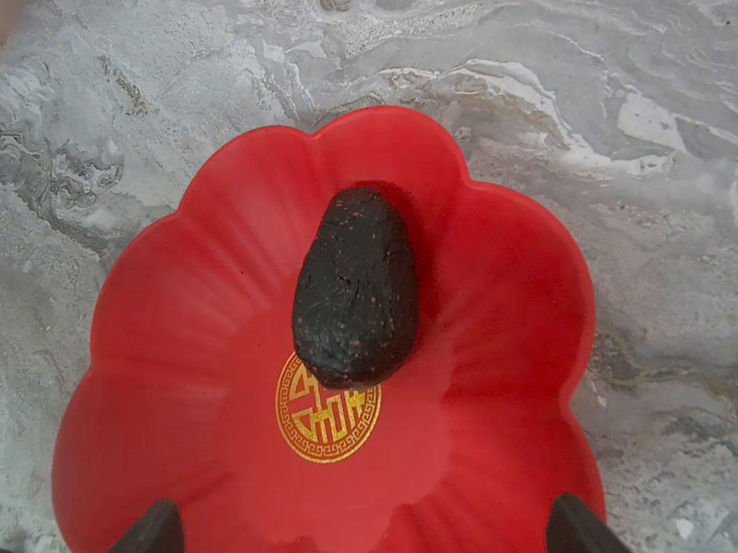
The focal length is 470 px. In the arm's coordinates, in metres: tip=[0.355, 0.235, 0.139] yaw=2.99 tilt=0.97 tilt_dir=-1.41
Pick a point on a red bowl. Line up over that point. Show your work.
Red bowl: pixel (366, 510)
Where the gripper would land: (471, 503)
Gap right in the image ≈ -0.050 m
Gap up in the image ≈ -0.004 m
Image right, in the arm's axes = (cos(yaw), sin(yaw)) = (cos(2.99), sin(2.99)) = (-0.989, 0.151)
Image up, in the arm's axes = (-sin(yaw), cos(yaw)) = (-0.151, -0.989)
Move = gap right * image right + gap up * image up = -0.050 * (-0.989, 0.151) + (-0.004) * (-0.151, -0.989) = (0.050, -0.004) m
New position = tip + move = (0.355, 0.235) + (0.050, -0.004) = (0.405, 0.231) m
Distance to move = sqrt(0.050^2 + (-0.004)^2) = 0.050 m
Already lined up (within 0.02 m)? 0.050 >= 0.02, so no
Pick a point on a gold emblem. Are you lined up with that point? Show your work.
Gold emblem: pixel (324, 419)
Where the gripper would land: (471, 503)
Gap right in the image ≈ -0.072 m
Gap up in the image ≈ 0.035 m
Image right, in the arm's axes = (cos(yaw), sin(yaw)) = (cos(2.99), sin(2.99)) = (-0.989, 0.151)
Image up, in the arm's axes = (-sin(yaw), cos(yaw)) = (-0.151, -0.989)
Move = gap right * image right + gap up * image up = -0.072 * (-0.989, 0.151) + 0.035 * (-0.151, -0.989) = (0.066, -0.045) m
New position = tip + move = (0.355, 0.235) + (0.066, -0.045) = (0.421, 0.190) m
Distance to move = sqrt(0.066^2 + (-0.045)^2) = 0.080 m
Lined up (within 0.02 m)? 0.080 >= 0.02, so no
